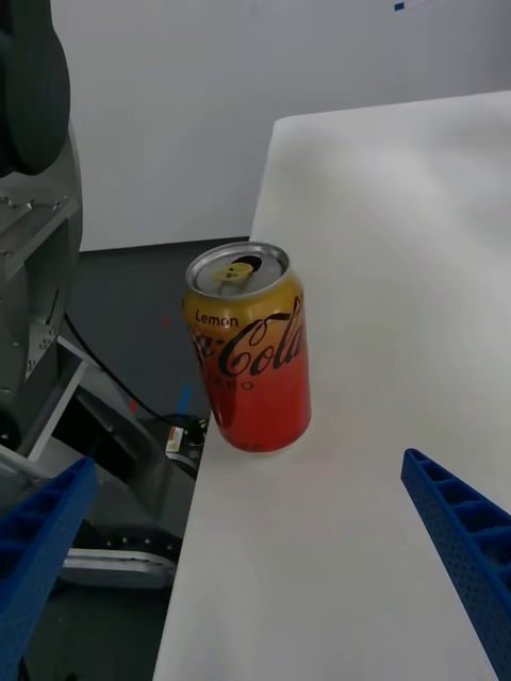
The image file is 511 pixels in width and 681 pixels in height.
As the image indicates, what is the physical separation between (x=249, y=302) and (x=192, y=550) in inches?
5.75

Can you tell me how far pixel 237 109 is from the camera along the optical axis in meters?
1.643

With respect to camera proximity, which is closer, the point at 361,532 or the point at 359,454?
the point at 361,532

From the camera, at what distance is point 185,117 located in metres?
1.694

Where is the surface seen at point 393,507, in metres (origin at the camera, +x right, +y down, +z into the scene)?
(0.082, 0.094, 0.239)

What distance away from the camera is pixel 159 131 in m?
1.745

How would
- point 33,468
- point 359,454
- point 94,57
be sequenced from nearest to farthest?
point 359,454, point 33,468, point 94,57

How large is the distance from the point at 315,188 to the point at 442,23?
1231 millimetres

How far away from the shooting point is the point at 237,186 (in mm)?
1887

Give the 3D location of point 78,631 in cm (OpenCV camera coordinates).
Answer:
(-34.9, 58.2, 83.5)

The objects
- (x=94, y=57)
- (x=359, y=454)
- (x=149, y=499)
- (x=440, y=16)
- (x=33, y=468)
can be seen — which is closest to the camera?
(x=359, y=454)

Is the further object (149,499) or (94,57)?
(94,57)

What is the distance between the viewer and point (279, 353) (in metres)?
0.227

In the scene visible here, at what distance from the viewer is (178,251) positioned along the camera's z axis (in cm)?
241.5

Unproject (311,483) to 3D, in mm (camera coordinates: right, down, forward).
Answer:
(37, 86, 258)

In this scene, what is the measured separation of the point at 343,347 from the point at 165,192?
1.819 m

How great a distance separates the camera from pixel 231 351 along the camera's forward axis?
221 mm

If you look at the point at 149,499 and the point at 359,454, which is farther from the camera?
the point at 149,499

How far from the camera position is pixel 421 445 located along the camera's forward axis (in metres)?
0.266

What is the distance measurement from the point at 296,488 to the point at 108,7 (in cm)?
184.1

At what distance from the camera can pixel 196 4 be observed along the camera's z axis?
4.684ft

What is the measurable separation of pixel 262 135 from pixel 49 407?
1.531 metres

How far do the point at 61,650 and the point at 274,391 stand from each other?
0.908 m
